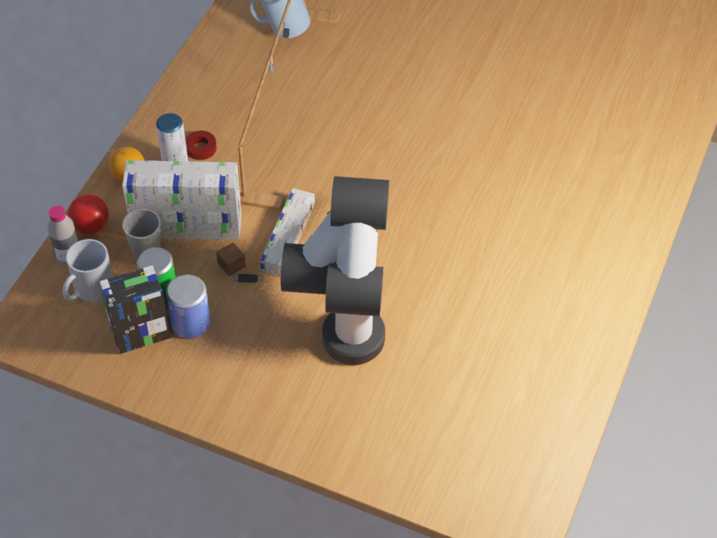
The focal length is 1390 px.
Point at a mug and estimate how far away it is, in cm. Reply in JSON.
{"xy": [87, 270], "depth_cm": 270.1}
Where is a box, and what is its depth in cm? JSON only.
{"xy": [186, 197], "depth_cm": 265.1}
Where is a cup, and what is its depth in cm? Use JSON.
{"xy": [142, 230], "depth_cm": 270.8}
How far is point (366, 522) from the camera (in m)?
3.397
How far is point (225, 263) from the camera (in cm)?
267.5
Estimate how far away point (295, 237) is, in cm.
272.4
